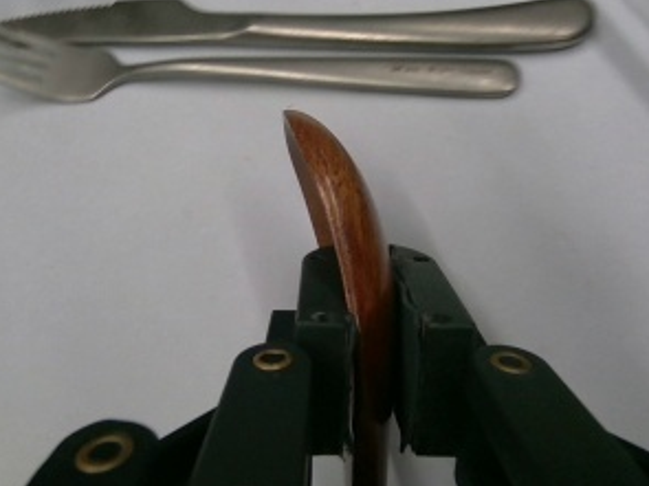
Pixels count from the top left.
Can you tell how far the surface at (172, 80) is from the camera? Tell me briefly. The surface at (172, 80) has a depth from the camera of 6.3 in.
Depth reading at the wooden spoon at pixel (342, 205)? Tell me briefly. The estimated depth of the wooden spoon at pixel (342, 205) from the camera is 3.4 in.
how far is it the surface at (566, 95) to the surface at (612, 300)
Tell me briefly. As the crow flies, the surface at (566, 95) to the surface at (612, 300) is 2.4 in.
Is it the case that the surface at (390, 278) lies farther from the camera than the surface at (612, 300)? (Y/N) N
